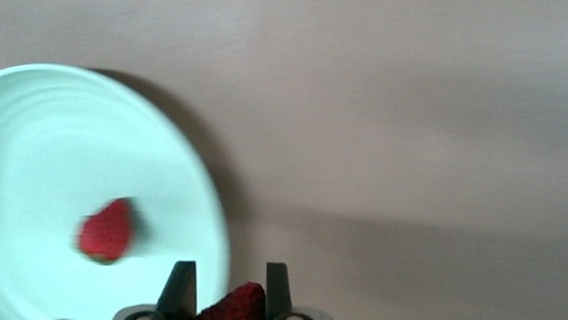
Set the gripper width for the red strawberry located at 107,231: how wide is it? 3.2 cm
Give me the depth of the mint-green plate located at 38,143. 27.0 cm
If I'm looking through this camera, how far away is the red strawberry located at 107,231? 24.9 cm
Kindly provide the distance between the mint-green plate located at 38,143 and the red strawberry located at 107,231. 7.3 cm
